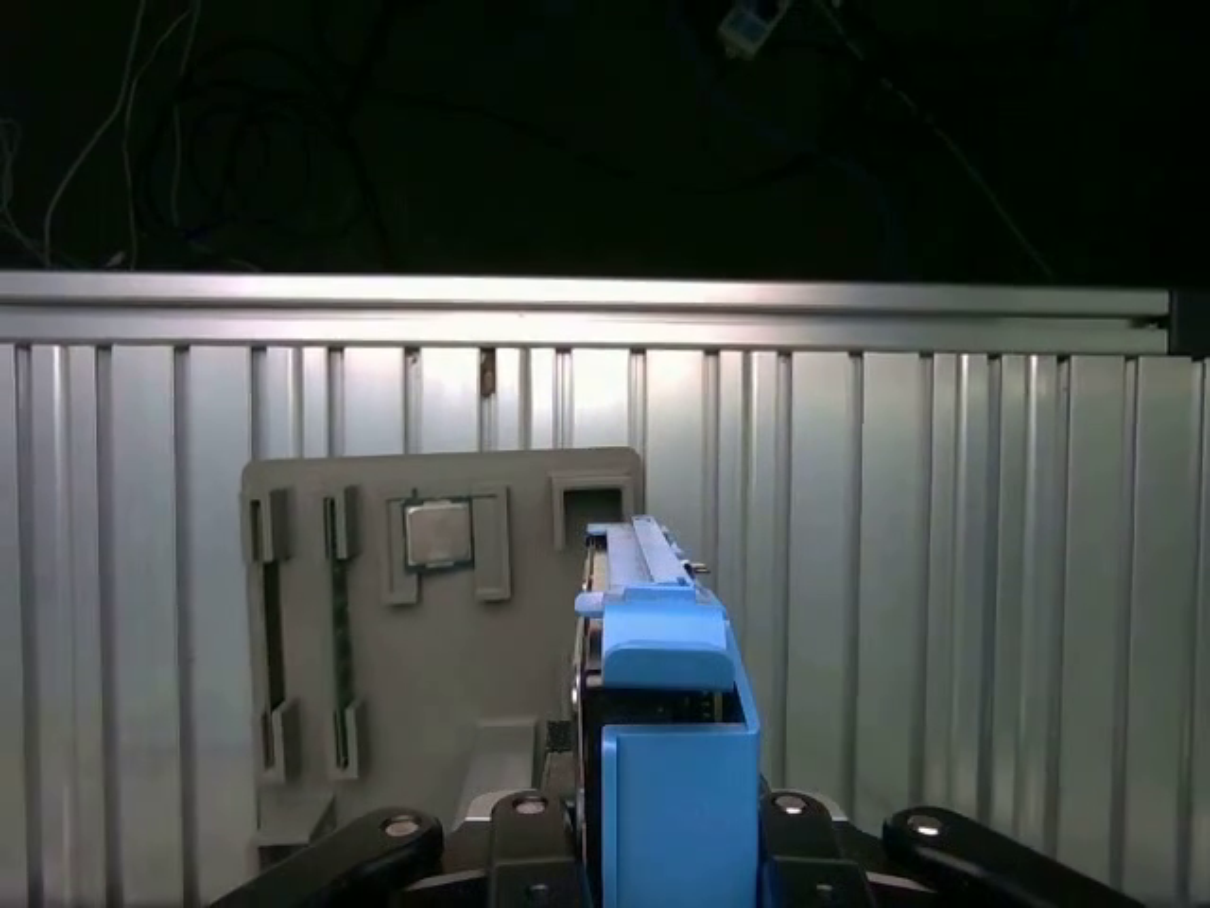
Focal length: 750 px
Q: i need the depth for the processor chip
Report lengths in mm.
A: 381
Q: Compare the depth of the disk and the grey fixture tray. Which is farther?
A: grey fixture tray
Q: Tell me how wide the processor chip is. Report lengths in mm.
A: 32
Q: How much is the distance from the disk seen at (653,729) to the processor chip seen at (439,534) in mm?
A: 292
